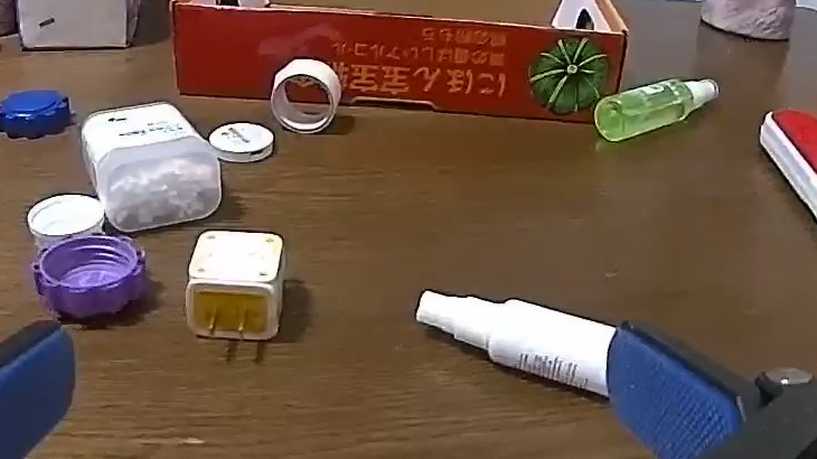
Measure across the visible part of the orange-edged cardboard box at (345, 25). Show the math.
Real size: about 31.9 cm
Endpoints: (173, 13), (625, 45)
Apparent size = sqrt((625 - 173)^2 + (45 - 13)^2) = 453 px
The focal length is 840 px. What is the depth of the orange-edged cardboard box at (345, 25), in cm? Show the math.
Depth = focal length * real size / apparent size = 840 * 31.9 / 453 = 59.2 cm
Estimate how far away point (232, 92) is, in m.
0.60
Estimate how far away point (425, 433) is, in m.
0.31
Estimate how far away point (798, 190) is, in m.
0.48
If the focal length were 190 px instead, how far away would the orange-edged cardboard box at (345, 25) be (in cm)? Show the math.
Depth = focal length * real size / apparent size = 190 * 31.9 / 453 = 13.4 cm
